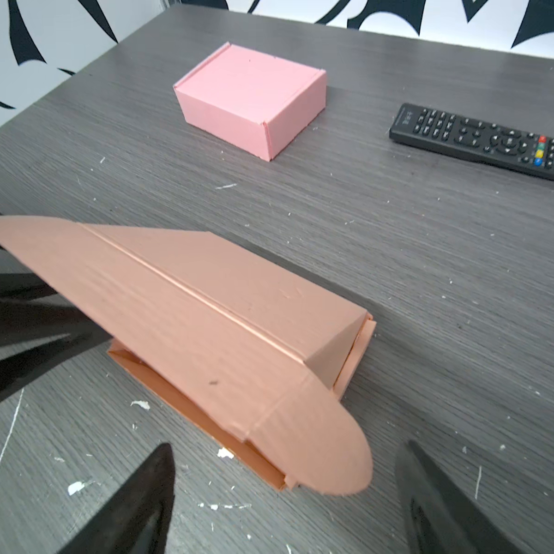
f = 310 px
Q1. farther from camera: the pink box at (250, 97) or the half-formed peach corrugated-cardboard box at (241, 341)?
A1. the pink box

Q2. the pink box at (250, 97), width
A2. around 111mm

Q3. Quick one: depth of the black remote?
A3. around 302mm

